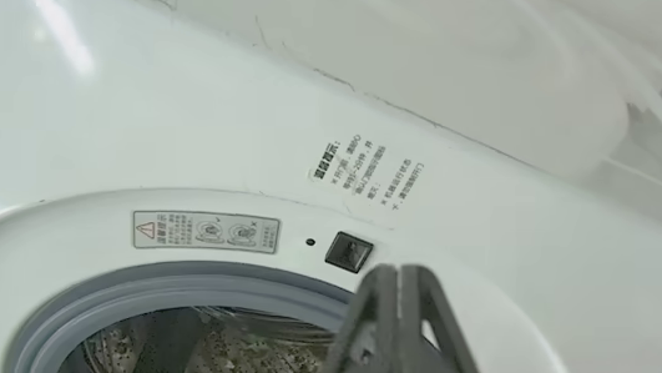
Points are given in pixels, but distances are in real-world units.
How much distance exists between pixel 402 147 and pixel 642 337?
19.1 cm

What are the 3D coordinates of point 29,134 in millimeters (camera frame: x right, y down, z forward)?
(-142, -24, 311)

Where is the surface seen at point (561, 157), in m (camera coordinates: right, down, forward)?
(0.122, -0.016, 0.322)

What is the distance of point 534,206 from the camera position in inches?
11.98

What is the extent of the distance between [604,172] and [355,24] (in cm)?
16.0

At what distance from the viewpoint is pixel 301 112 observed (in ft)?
0.951

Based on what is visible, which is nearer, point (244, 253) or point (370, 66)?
point (370, 66)

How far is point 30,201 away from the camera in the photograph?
0.333 meters

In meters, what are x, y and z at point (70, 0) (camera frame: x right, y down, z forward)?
(-0.107, -0.076, 0.275)

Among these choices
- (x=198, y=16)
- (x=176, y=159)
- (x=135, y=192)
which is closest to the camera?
(x=198, y=16)

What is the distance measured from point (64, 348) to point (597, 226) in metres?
0.340

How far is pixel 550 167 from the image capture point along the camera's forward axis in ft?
0.998

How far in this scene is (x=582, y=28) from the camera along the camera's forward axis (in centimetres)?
69.4

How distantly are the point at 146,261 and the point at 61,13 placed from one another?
0.490 feet

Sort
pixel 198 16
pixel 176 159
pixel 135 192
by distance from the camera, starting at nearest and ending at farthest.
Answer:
pixel 198 16, pixel 176 159, pixel 135 192

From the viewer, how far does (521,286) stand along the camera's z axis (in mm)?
331

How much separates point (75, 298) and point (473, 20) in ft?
1.130

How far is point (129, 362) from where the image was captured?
643 millimetres

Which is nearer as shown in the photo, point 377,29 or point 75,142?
point 75,142

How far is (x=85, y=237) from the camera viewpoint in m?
0.365

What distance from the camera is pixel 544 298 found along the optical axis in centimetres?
33.5

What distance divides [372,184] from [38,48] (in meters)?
0.159

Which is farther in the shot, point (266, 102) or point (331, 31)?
point (331, 31)
